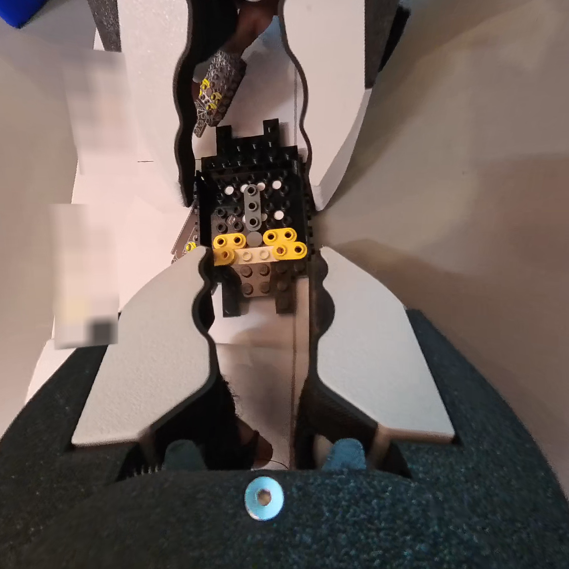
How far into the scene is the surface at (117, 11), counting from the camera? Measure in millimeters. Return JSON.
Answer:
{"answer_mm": 105}
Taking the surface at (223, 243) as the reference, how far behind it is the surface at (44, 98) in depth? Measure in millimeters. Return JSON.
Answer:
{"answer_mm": 31}
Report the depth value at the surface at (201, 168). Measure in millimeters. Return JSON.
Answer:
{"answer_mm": 168}
